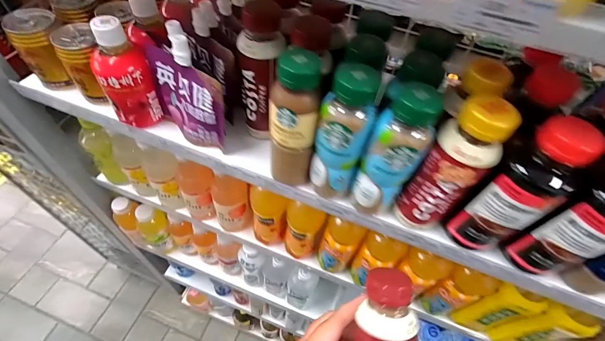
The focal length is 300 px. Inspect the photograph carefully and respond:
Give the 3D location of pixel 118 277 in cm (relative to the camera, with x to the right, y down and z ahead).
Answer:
(-88.2, 51.1, 143.2)

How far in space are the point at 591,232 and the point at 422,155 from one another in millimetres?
156

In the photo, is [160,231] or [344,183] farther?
[160,231]

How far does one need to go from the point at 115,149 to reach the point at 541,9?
1.927 feet

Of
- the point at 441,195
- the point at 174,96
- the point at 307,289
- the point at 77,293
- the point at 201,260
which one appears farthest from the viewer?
the point at 77,293

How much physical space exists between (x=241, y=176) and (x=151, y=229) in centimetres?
47.3

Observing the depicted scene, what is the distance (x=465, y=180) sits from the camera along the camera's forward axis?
0.901 feet

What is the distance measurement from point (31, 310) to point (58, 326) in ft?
0.564

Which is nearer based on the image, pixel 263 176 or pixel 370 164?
pixel 370 164

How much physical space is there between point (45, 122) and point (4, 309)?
1372mm

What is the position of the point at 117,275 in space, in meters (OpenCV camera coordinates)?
(-0.887, 0.503, 1.436)

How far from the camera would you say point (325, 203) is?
0.375 meters

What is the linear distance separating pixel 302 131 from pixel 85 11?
0.406 meters

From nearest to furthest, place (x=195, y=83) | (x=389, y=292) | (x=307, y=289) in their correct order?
(x=389, y=292), (x=195, y=83), (x=307, y=289)

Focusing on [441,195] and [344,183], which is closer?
[441,195]

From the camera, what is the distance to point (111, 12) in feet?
1.420

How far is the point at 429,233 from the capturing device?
36.2cm

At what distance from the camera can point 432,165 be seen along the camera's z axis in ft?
0.941

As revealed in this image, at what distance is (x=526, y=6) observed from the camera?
0.167 m

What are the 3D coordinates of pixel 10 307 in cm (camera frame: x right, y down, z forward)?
(-132.0, 62.0, 135.1)

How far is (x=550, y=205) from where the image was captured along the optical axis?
0.866 ft

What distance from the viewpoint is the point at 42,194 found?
0.935m

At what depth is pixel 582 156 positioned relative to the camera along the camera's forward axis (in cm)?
23.0
